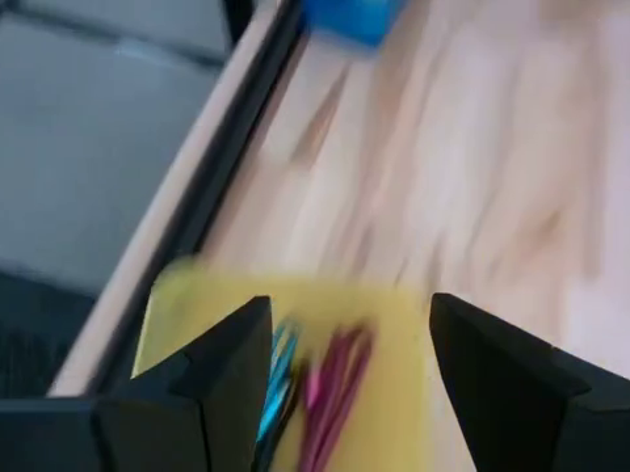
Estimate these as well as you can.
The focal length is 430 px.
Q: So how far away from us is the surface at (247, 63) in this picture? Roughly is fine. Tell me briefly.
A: About 319 millimeters.
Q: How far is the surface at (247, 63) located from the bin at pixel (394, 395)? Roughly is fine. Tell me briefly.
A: The distance is about 252 millimeters.
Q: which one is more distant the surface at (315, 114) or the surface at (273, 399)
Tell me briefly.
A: I'd go with the surface at (315, 114).
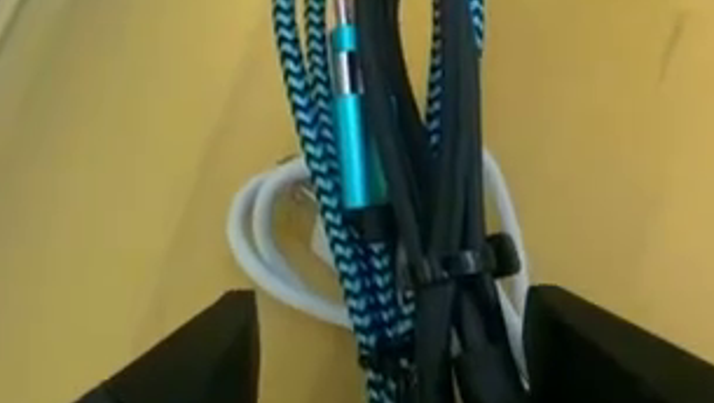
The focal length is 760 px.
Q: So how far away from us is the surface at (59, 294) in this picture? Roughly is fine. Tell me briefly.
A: About 137 millimeters.
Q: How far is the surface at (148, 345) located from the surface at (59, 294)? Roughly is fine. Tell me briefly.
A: The distance is about 20 millimeters.
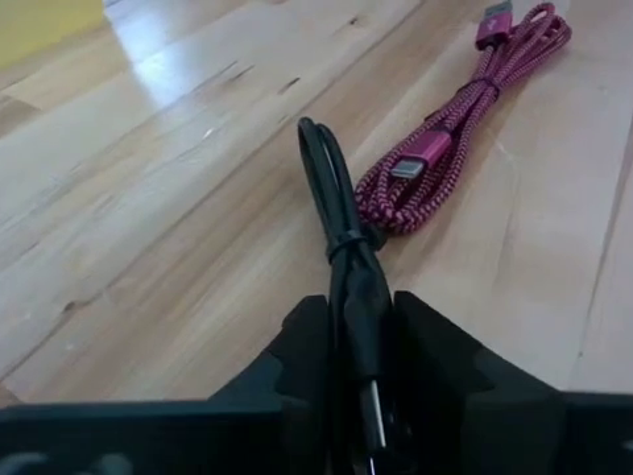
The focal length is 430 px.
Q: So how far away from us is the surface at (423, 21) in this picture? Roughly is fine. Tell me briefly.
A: About 225 millimeters.
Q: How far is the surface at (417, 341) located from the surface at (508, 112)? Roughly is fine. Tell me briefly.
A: The distance is about 118 millimeters.
